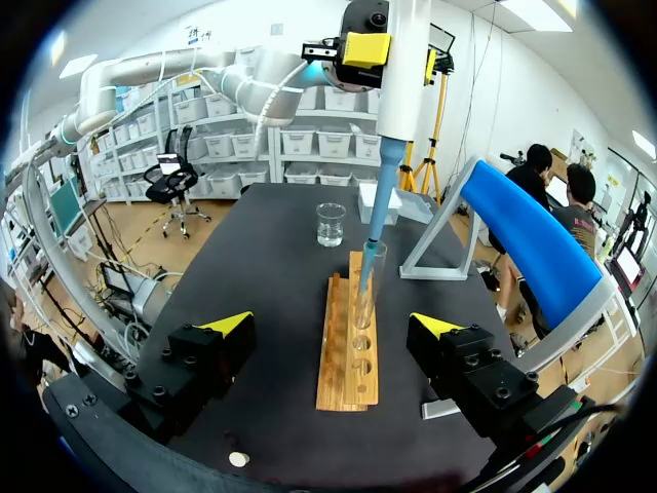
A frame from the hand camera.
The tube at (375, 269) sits 18.5cm from the camera.
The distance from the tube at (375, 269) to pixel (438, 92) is 247.4cm.
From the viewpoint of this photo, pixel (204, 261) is 43.6cm away.
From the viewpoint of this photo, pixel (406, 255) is 48.9cm away.
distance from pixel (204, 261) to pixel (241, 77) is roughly 41.8cm
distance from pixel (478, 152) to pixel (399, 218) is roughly 241.4cm
